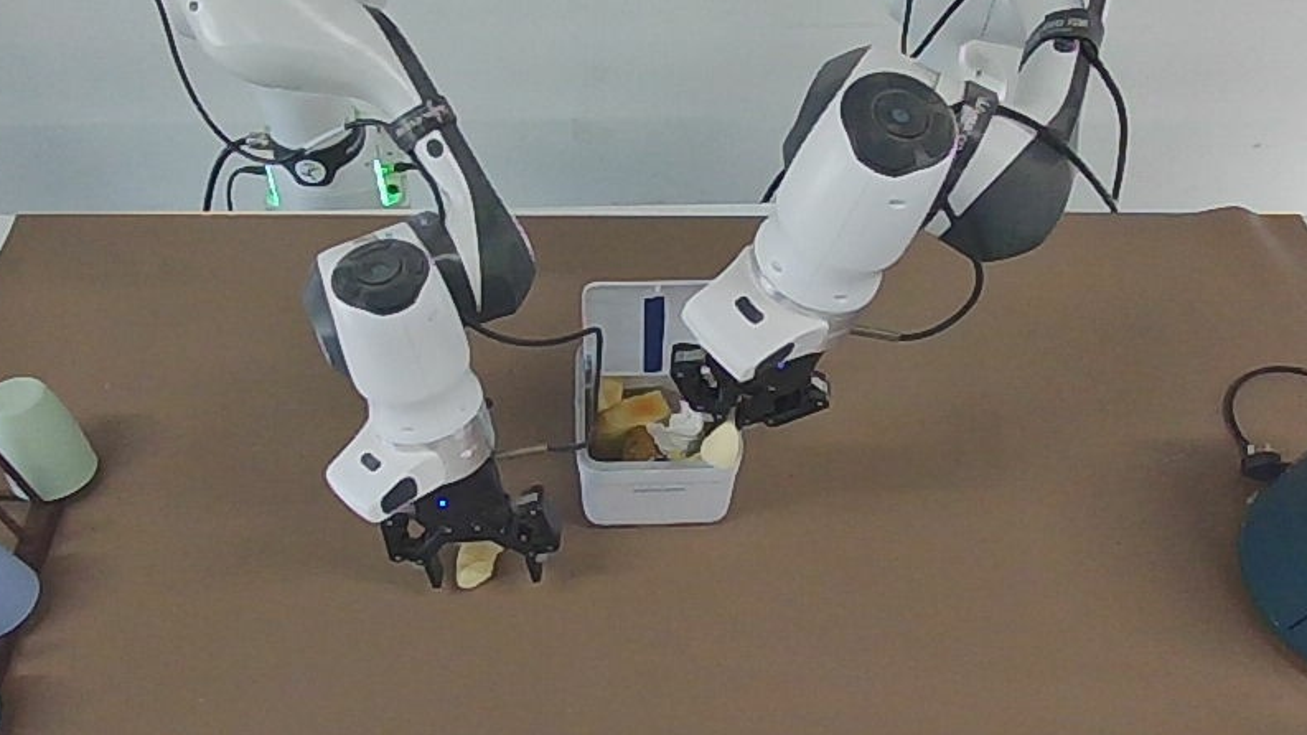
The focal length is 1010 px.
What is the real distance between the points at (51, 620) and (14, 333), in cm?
36.8
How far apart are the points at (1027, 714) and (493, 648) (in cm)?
47.7
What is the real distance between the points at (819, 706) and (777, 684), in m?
0.041
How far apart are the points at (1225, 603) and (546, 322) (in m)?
0.739
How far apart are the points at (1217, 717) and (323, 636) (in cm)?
79.8
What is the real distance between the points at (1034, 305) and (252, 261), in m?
0.911
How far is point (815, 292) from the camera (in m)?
0.642
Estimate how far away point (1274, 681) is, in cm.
91.1
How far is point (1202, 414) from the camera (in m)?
1.080
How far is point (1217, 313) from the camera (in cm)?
116.5
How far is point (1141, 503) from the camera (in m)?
1.015
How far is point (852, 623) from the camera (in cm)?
93.7
